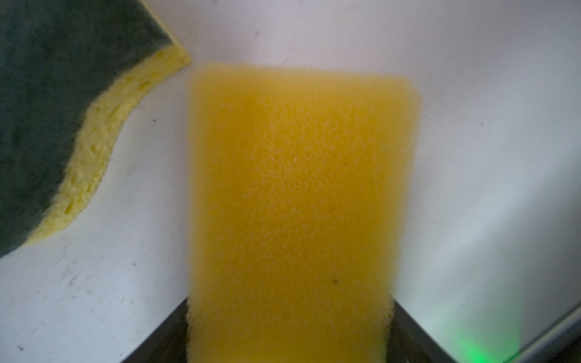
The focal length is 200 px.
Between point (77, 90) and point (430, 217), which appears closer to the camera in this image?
point (77, 90)

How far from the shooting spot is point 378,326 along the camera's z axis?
0.077 m

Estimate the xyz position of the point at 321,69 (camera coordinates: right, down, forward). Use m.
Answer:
(0.013, -0.041, 0.082)

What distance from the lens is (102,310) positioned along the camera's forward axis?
98 millimetres

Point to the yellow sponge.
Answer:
(299, 194)

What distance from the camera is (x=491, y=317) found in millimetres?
99

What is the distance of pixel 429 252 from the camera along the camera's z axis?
0.307ft

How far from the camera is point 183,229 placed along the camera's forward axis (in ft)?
0.303

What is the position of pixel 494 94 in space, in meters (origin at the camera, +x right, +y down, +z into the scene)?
(0.084, -0.032, 0.083)

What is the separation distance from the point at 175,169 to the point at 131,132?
22mm

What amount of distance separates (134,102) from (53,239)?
0.071 metres

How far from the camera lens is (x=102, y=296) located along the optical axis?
0.318 ft

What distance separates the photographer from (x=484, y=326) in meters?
0.099

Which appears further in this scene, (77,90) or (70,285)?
(70,285)

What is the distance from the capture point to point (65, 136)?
0.066 meters

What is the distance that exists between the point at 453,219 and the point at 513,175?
0.030 m

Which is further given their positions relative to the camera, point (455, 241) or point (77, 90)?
point (455, 241)

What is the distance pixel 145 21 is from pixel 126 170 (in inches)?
2.18
